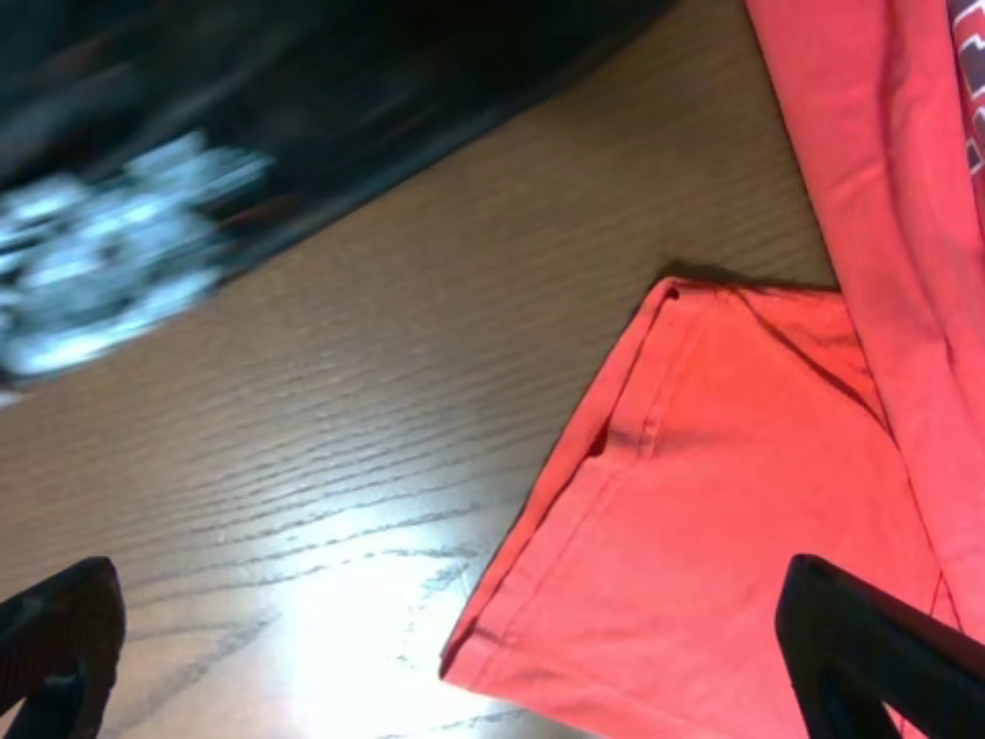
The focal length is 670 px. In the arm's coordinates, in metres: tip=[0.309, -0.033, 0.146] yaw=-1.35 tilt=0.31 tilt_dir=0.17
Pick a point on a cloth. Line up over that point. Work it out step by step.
Cloth: at (858, 430)
Going straight down, the gripper lands at: (442, 409)
Offset right in the picture ≈ 0.157 m
Offset up in the picture ≈ -0.007 m
Picture right, in the arm's axes = (cos(yaw), sin(yaw)) = (cos(-1.35), sin(-1.35)) = (0.219, -0.976)
Picture up, in the arm's axes = (-sin(yaw), cos(yaw)) = (0.976, 0.219)
Move = offset right × picture right + offset up × picture up = 0.157 × (0.219, -0.976) + (-0.007) × (0.976, 0.219) = (0.028, -0.155) m
New position = tip + move = (0.309, -0.033) + (0.028, -0.155) = (0.337, -0.188) m
Distance to move = √(0.028² + (-0.155)²) = 0.158 m
Lined up before moving (within 0.02 m)? 0.158 ≥ 0.02, so no
